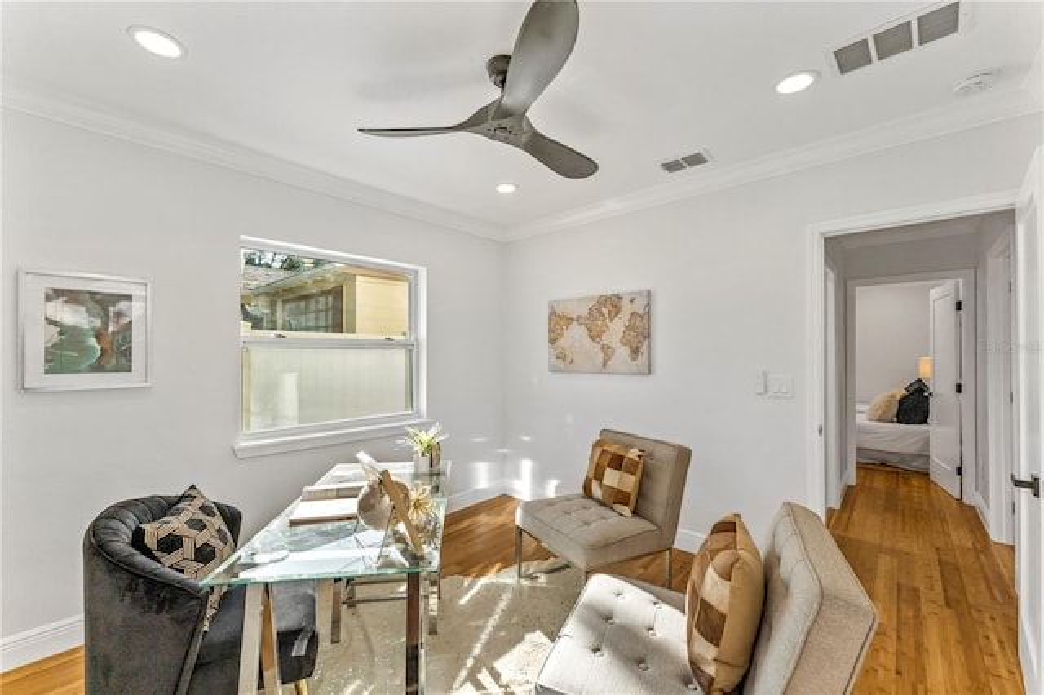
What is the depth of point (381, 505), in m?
1.653
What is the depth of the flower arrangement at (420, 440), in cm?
242.6
